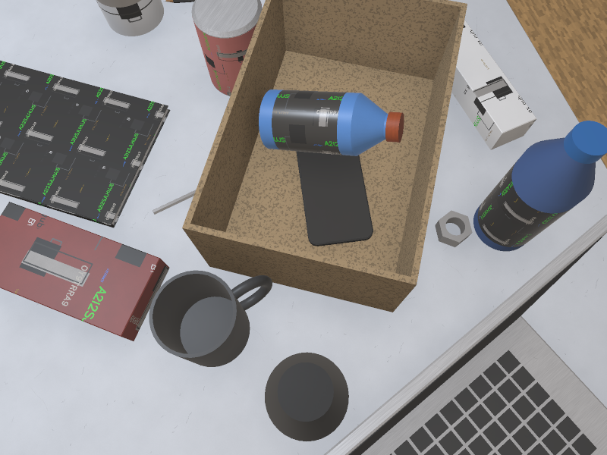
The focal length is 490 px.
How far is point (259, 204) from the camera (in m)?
0.545
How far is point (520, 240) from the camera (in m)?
0.489
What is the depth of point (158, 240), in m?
0.535
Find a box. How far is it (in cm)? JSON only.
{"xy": [489, 94], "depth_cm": 55.0}
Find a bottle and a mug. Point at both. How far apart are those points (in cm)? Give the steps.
Bottle: at (325, 122), depth ≈ 48.9 cm
Mug: at (204, 316), depth ≈ 50.1 cm
Offset across the image ≈ 23.3 cm
Depth offset = 50.1 - 48.9 = 1.2 cm
Distance = √(offset across the image² + depth offset²) = √(23.3² + 1.2²) = 23.3 cm
